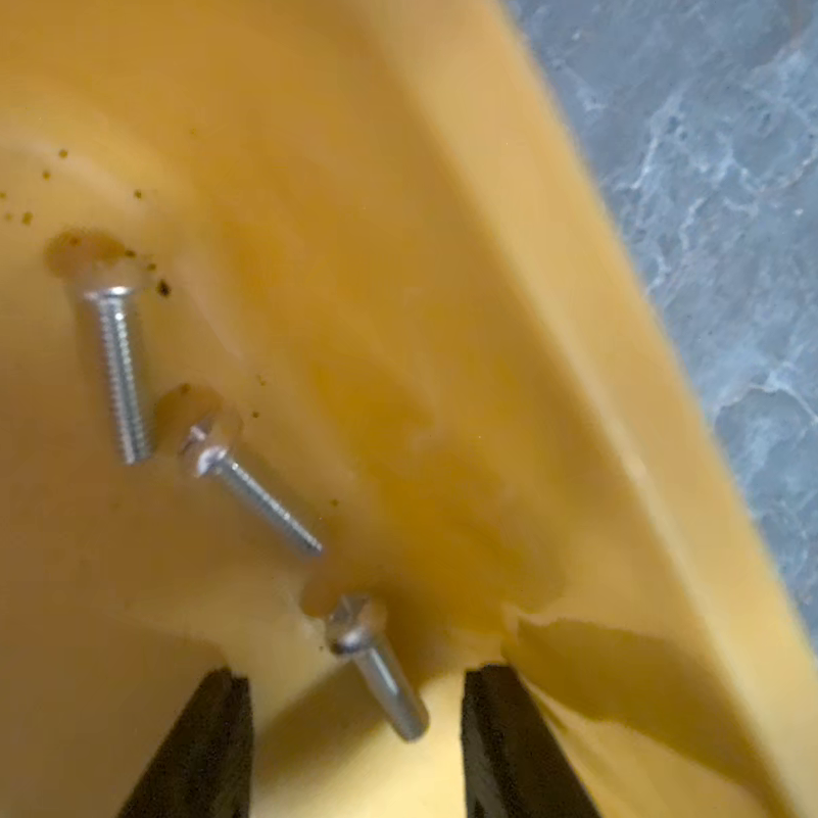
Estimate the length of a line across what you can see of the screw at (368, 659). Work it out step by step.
Real span: about 2.4 cm
Endpoints: (343, 596), (401, 738)
Span in pixels = sqrt((401 - 343)^2 + (738 - 596)^2) = 153 px
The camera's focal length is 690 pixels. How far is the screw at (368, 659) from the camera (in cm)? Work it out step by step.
Distance = focal length * real span / span in pixels = 690 * 2.4 / 153 = 10.8 cm
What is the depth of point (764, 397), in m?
0.123
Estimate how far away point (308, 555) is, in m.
0.099
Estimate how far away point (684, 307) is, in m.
0.117
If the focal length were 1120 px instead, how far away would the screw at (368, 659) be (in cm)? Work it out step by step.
Distance = focal length * real span / span in pixels = 1120 * 2.4 / 153 = 17.6 cm
